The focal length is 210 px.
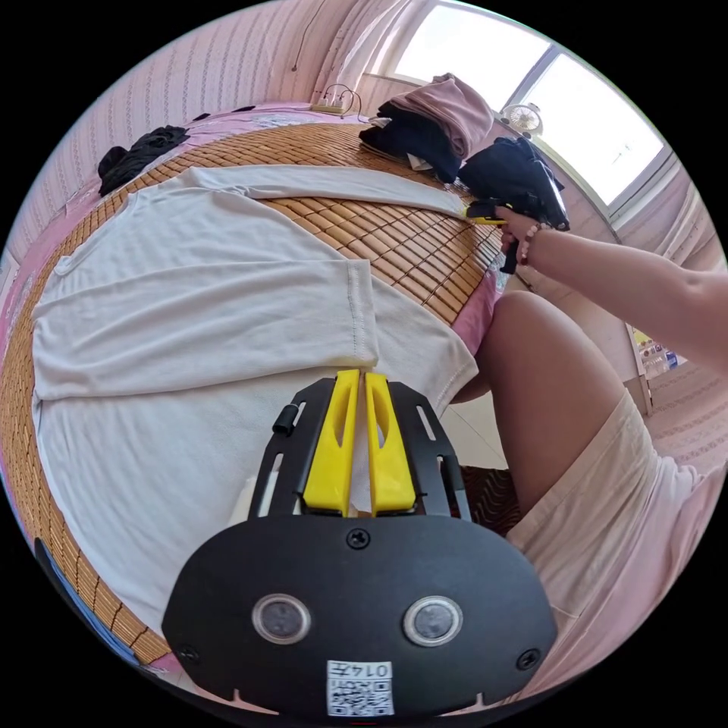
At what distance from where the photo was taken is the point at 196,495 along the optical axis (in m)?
0.120

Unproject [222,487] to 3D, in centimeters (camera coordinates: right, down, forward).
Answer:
(-11.5, 9.2, 13.1)

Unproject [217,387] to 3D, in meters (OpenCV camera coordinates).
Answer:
(-0.129, 0.015, 0.156)

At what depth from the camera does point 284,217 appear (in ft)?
0.767

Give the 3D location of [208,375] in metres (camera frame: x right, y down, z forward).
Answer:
(-0.138, 0.005, 0.155)

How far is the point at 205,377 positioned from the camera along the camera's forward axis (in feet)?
0.504

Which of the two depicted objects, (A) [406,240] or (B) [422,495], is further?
(A) [406,240]

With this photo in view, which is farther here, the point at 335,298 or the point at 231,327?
the point at 335,298

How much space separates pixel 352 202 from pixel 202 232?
24.4 centimetres

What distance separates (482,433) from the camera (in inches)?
35.49

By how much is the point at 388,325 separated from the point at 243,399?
0.510ft

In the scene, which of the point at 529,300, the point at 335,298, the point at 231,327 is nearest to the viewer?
the point at 231,327

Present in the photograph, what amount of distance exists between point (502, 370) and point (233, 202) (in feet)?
1.614

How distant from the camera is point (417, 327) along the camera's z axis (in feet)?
0.746

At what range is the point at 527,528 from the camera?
0.167 metres

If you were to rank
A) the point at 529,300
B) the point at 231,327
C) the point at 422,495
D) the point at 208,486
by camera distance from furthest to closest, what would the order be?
the point at 529,300 > the point at 231,327 > the point at 208,486 > the point at 422,495

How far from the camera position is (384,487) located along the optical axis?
0.212 ft

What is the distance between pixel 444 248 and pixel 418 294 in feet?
0.463

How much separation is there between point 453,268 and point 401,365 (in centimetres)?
20.4

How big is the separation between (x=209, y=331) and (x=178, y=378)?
0.052m

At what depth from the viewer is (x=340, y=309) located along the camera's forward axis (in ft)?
0.691

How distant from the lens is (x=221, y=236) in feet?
0.666

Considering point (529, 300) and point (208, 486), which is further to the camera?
point (529, 300)
